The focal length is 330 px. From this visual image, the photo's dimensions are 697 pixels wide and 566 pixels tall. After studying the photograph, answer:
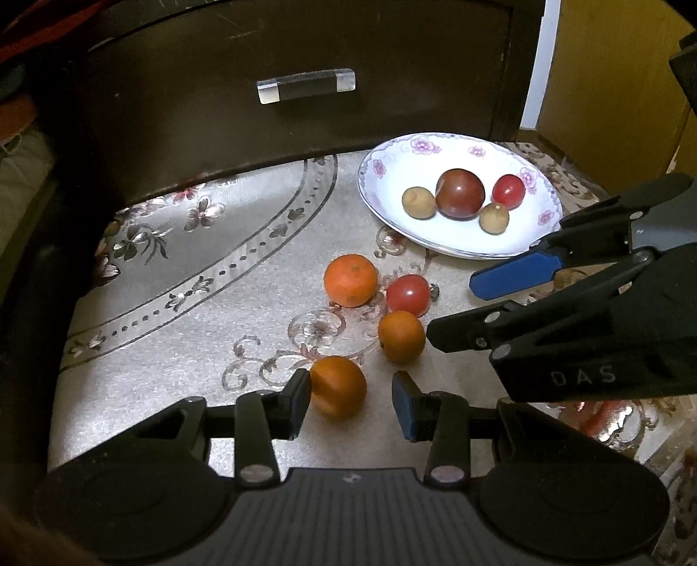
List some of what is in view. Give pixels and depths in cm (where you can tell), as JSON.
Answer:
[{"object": "red tomato", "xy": [508, 190], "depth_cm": 25.1}, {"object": "white flowered plate", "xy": [392, 218]}, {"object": "dark tomato", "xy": [460, 194], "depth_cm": 23.6}, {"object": "clear handle", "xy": [305, 85]}, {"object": "yellow cabinet", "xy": [610, 87]}]

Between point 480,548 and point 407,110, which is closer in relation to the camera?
point 480,548

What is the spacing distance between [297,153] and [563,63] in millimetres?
830

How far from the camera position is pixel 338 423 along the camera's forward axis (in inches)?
6.84

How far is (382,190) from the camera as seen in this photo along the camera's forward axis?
0.273 metres

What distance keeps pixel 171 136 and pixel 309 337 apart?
24.7cm

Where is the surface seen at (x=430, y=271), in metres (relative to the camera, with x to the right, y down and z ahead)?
(0.060, -0.023, 0.239)

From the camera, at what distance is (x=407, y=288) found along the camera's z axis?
0.662 feet

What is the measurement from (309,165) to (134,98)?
199mm

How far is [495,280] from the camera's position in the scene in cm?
16.8

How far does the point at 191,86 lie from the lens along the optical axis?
0.734 feet

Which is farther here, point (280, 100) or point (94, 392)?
point (280, 100)

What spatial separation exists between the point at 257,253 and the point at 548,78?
0.949 m

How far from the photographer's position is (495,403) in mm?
175

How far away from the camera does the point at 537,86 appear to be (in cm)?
65.3

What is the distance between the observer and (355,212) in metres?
0.280

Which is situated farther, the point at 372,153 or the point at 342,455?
the point at 372,153

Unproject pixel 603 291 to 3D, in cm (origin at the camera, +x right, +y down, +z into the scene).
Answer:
(7.8, -0.3, 7.8)
